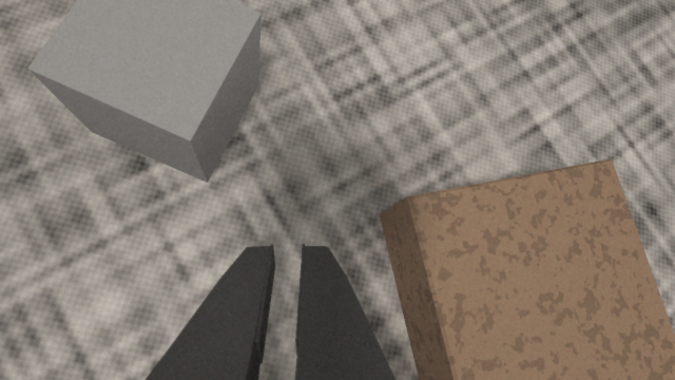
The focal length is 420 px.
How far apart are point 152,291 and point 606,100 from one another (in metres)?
0.180

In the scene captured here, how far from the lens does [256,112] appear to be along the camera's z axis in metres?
0.138

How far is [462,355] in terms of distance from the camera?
0.343 ft

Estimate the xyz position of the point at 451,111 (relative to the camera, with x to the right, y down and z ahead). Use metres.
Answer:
(0.042, -0.029, 0.153)

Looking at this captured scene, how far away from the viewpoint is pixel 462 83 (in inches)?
6.16

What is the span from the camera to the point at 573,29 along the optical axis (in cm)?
17.3

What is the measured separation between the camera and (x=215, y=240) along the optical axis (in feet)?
0.414

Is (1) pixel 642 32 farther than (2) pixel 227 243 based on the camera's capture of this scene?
Yes

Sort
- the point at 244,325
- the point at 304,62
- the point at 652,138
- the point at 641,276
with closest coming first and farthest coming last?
the point at 244,325 → the point at 641,276 → the point at 304,62 → the point at 652,138

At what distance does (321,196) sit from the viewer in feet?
0.445

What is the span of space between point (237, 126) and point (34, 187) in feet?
0.197

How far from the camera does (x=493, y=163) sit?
5.94 inches

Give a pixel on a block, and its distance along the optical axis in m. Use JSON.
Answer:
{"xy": [157, 74], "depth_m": 0.096}

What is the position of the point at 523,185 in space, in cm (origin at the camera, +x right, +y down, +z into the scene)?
(5.3, -0.1, 11.9)

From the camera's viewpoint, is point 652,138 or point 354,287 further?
point 652,138

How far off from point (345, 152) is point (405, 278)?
0.046m

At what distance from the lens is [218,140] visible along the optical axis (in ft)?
0.394

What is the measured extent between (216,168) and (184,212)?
0.055 ft
